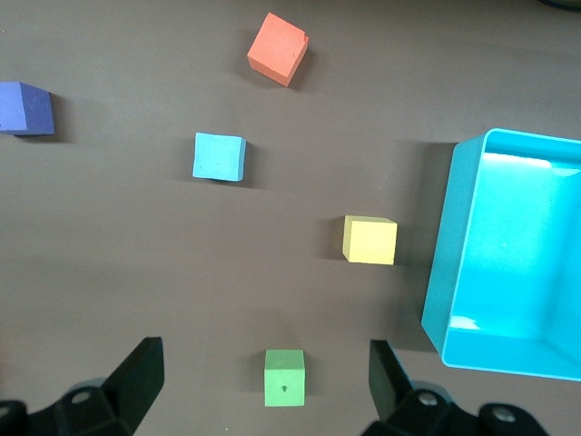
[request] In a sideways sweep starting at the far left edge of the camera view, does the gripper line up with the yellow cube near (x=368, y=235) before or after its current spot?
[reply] After.
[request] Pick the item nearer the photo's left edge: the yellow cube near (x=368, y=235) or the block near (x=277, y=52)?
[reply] The block.
